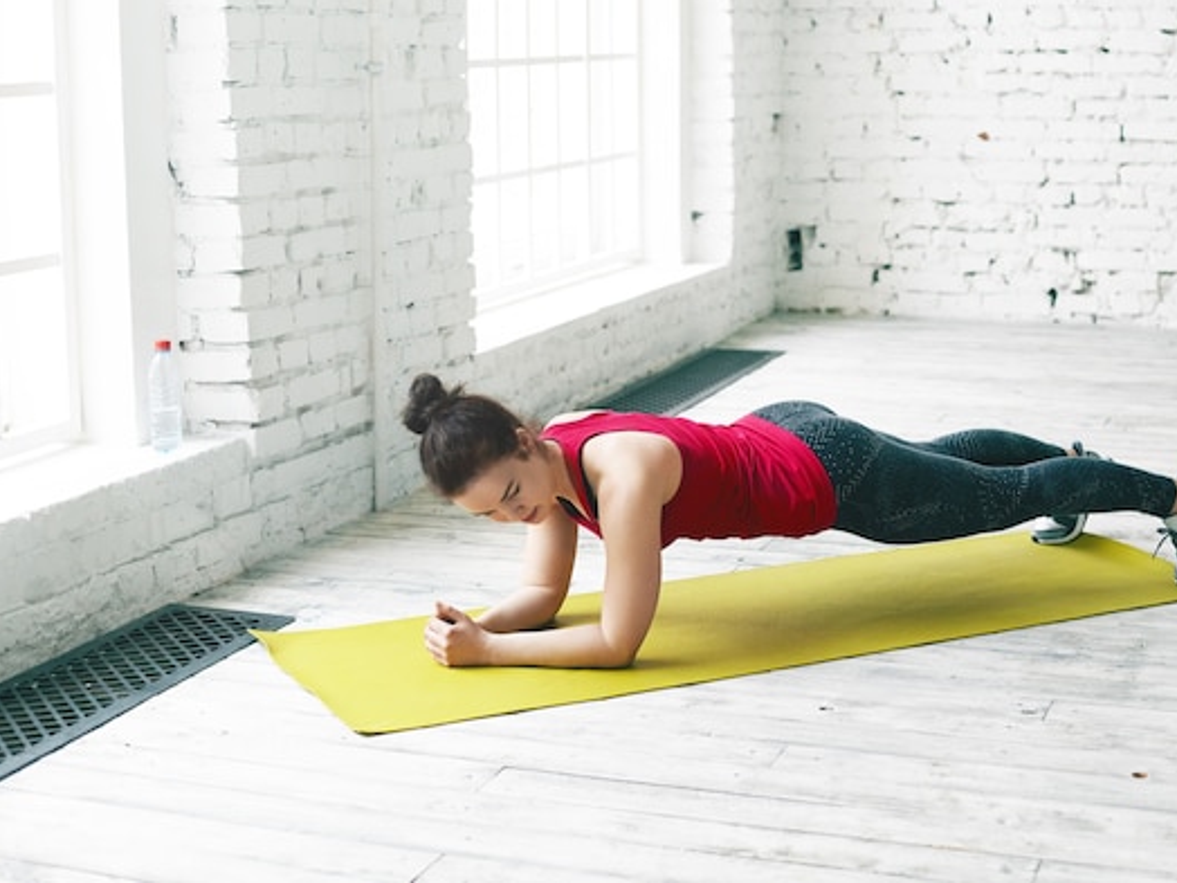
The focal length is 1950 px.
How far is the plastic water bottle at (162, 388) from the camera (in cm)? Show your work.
Edges: (160, 339), (167, 452)
True span ≈ 21.7 cm
Apparent span = √((167 − 160)² + (452 − 339)²) = 113 px
Distance from the camera = focal length × true span / apparent span = 1950 × 21.7 / 113 = 374.5 cm
